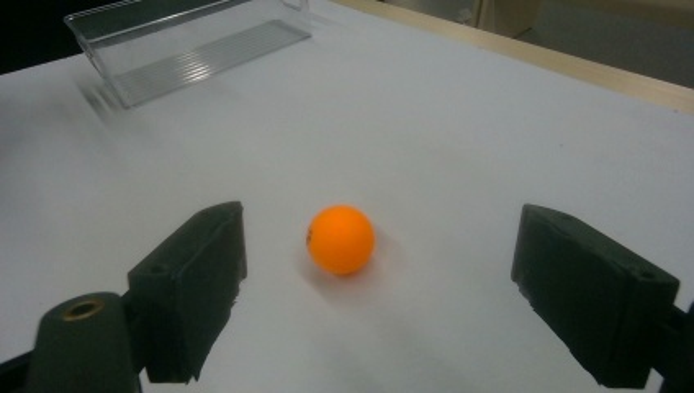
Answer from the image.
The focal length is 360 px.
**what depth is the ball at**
Close to 199 millimetres.

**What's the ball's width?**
40 millimetres, roughly.

